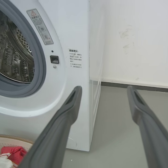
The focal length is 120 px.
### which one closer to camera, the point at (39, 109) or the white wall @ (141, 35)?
The point at (39, 109).

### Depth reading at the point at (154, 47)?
750 mm.

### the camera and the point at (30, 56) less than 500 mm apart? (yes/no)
No.

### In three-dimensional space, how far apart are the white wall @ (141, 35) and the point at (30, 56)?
767 mm.

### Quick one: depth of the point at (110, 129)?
677 mm.

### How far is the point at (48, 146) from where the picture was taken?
64 mm.

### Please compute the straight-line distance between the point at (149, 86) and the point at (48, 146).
1024 mm.

